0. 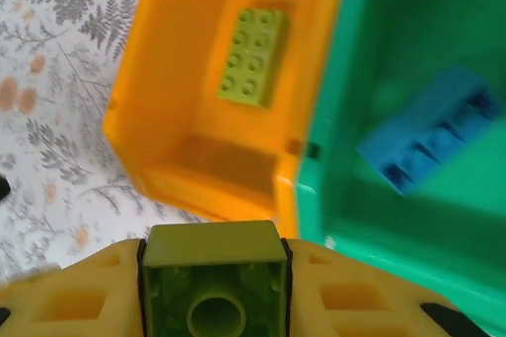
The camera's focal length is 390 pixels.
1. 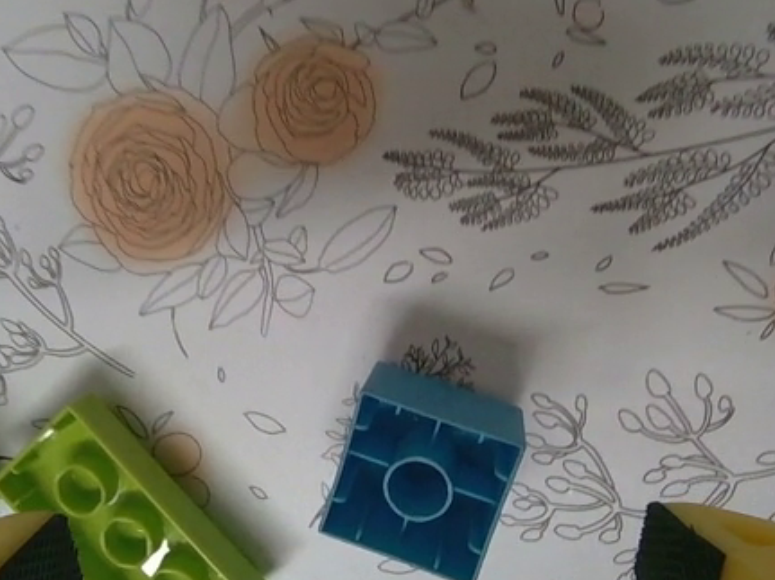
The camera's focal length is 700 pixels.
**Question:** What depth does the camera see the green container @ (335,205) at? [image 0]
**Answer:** 0.195 m, roughly.

